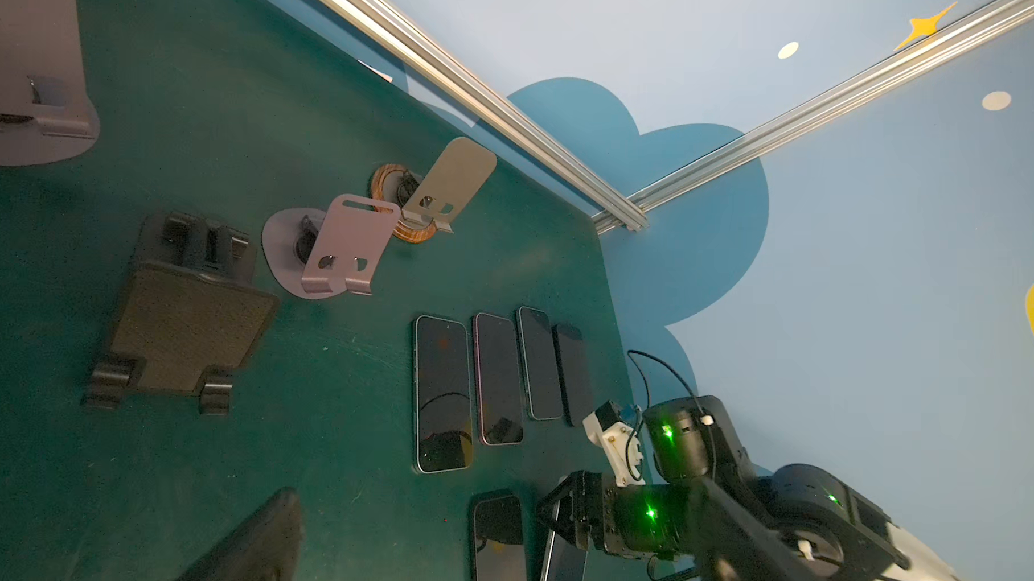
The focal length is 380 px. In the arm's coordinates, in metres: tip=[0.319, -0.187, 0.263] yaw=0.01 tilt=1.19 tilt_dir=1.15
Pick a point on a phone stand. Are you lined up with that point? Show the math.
Phone stand: at (321, 248)
Where the gripper would land if it went straight down: (205, 519)
Error right in the picture ~ 0.007 m
Error up in the picture ~ 0.165 m
Picture right, in the arm's axes = (cos(yaw), sin(yaw)) = (cos(0.01), sin(0.01)) = (1.000, 0.010)
Picture up, in the arm's axes = (-sin(yaw), cos(yaw)) = (-0.010, 1.000)
Move = error right * picture right + error up * picture up = 0.007 * (1.000, 0.010) + 0.165 * (-0.010, 1.000) = (0.005, 0.165) m
New position = tip + move = (0.319, -0.187) + (0.005, 0.165) = (0.324, -0.022) m
Length of the move = sqrt(0.005**2 + 0.165**2) = 0.165 m
Lined up (within 0.02 m)? 0.165 >= 0.02, so no
